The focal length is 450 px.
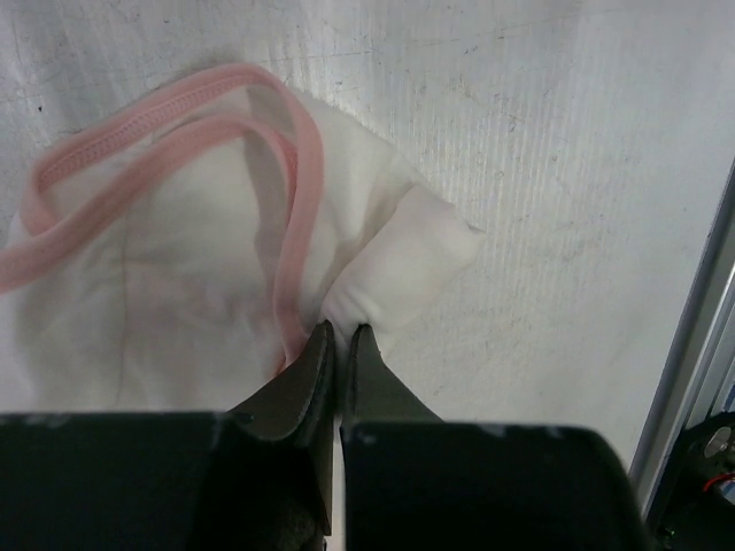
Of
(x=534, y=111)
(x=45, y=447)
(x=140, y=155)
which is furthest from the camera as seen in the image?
(x=534, y=111)

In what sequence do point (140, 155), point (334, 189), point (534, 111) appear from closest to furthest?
point (140, 155) → point (334, 189) → point (534, 111)

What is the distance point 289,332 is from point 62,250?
0.069 meters

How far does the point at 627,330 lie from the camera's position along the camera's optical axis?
9.93 inches

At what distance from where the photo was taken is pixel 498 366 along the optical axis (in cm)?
21.7

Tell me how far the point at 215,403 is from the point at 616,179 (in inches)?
7.45

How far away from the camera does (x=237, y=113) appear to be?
120mm

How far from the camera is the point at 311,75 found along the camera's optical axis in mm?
128

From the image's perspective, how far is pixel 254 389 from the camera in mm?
159

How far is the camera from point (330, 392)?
0.288 feet

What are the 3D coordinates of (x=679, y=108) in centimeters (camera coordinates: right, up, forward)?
(13.8, 7.6, 19.6)

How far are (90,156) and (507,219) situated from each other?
143mm

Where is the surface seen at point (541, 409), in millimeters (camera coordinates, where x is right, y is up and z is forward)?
(97, -71, 248)

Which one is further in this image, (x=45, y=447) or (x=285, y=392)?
(x=285, y=392)

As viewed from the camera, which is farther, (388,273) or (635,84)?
(635,84)

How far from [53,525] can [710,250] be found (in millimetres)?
315

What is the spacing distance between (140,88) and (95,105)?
0.037 feet

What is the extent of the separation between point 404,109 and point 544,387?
0.559 feet

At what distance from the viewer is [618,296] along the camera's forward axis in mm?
235

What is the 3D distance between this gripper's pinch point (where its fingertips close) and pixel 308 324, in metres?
0.015

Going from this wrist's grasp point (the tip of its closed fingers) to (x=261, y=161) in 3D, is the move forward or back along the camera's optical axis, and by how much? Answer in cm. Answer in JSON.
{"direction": "back", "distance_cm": 2.1}

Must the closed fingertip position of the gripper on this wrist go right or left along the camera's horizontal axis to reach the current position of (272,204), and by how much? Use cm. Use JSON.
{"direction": "left", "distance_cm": 2.3}

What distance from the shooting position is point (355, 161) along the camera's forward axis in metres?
0.140

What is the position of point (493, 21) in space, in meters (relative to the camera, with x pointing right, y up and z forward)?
(0.041, 0.083, 0.143)

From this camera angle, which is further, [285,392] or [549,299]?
[549,299]

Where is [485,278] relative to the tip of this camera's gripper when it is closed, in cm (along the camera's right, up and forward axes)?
(5.5, 1.8, 4.0)

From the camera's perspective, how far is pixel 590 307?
0.750 feet
